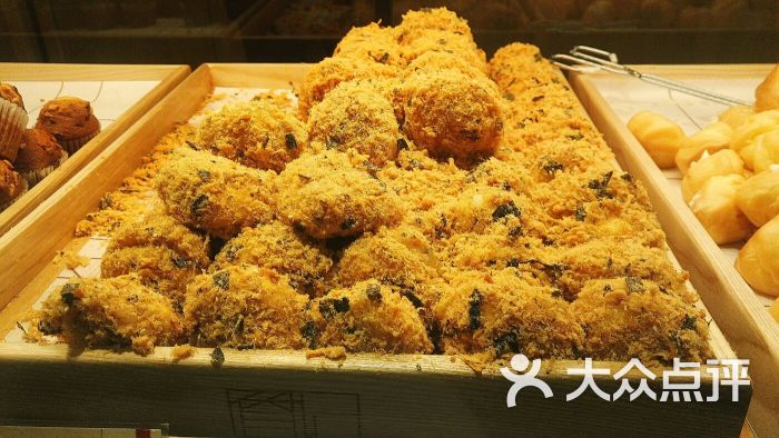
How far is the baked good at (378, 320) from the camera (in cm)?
32.5
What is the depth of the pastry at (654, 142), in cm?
53.2
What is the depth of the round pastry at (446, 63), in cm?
58.9
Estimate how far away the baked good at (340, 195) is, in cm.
37.4
